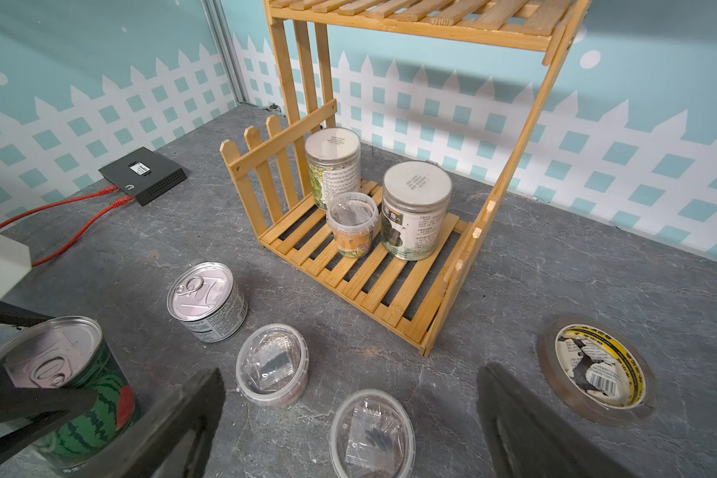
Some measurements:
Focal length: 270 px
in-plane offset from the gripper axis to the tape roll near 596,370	right by 26.1 cm, then down by 16.2 cm
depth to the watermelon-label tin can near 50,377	20.7 cm
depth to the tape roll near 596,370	28.8 cm
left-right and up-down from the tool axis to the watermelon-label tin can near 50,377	left by 22.9 cm, then down by 9.6 cm
